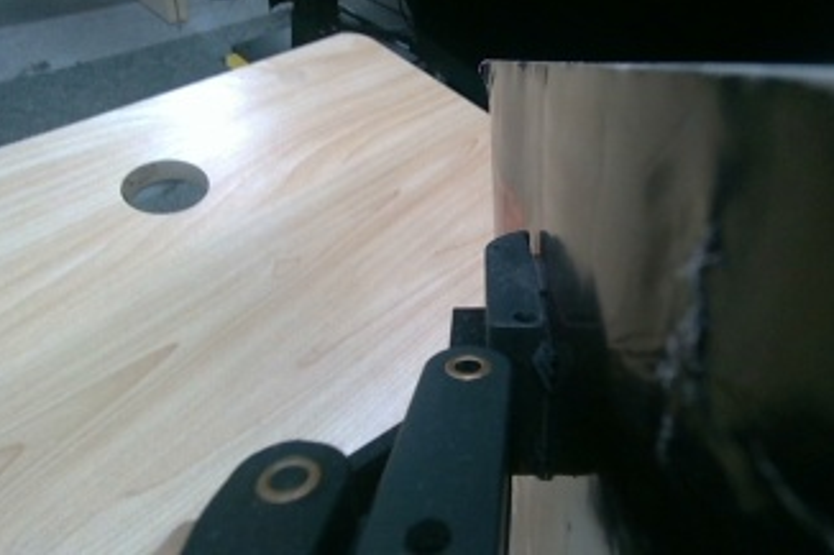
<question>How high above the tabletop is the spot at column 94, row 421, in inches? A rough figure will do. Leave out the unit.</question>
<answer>0</answer>
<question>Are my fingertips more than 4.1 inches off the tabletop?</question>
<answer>yes</answer>
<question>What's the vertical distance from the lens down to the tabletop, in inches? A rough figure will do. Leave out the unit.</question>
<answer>11</answer>
